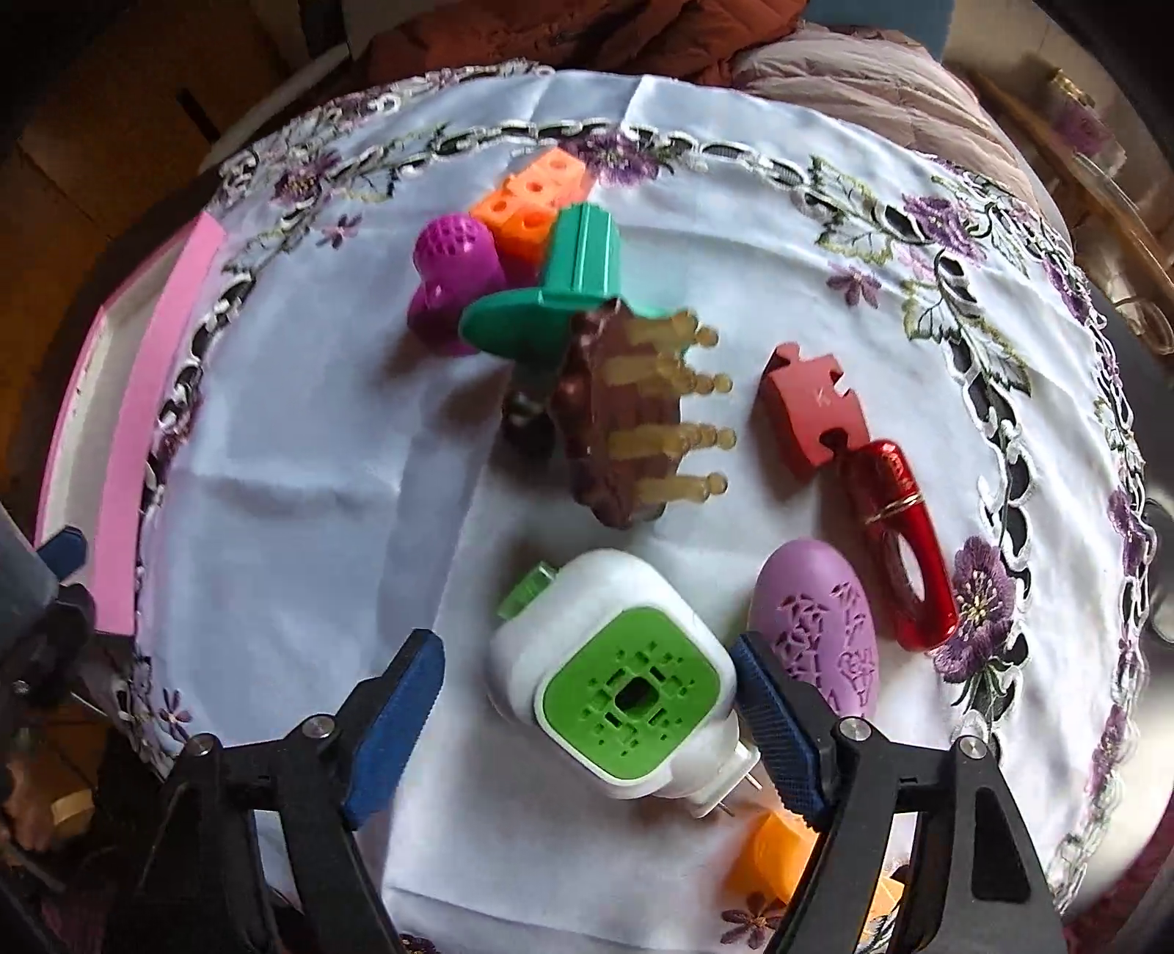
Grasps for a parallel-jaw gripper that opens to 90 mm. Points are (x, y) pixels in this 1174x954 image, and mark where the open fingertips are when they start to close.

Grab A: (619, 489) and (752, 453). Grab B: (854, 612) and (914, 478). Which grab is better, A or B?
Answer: B

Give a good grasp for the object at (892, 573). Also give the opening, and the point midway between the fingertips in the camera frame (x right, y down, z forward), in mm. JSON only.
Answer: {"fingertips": [[762, 489], [894, 419]], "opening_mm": 66, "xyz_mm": [86, -21, 136]}

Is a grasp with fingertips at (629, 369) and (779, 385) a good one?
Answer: No

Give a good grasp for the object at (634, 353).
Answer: [[521, 432], [726, 426]]

